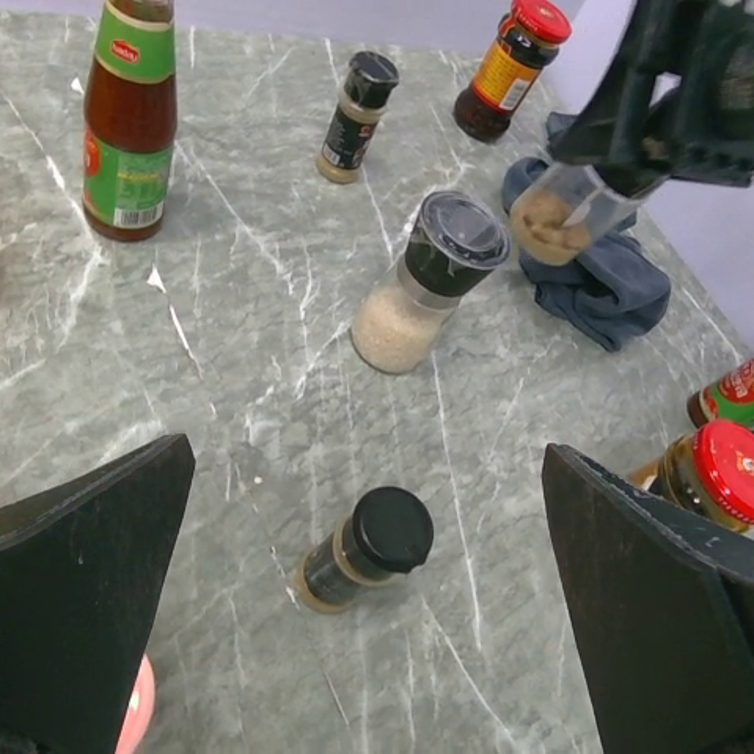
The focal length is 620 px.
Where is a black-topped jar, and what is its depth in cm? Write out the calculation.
Position in the image: (384, 541)
Opposite edges: (337, 527), (392, 581)
Span in the image = sqrt((392 - 337)^2 + (581 - 527)^2) = 77 px
True span ≈ 3.6 cm
Depth = focal length * true span / span in the image = 620 * 3.6 / 77 = 29.0 cm
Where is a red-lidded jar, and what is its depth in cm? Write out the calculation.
Position in the image: (534, 32)
Opposite edges: (487, 54), (532, 84)
Span in the image = sqrt((532 - 487)^2 + (84 - 54)^2) = 54 px
True span ≈ 5.4 cm
Depth = focal length * true span / span in the image = 620 * 5.4 / 54 = 62.0 cm
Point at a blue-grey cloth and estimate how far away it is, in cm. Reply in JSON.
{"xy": [610, 291], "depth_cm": 55.1}
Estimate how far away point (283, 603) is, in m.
0.35
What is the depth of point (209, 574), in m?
0.34
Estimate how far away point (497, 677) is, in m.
0.38
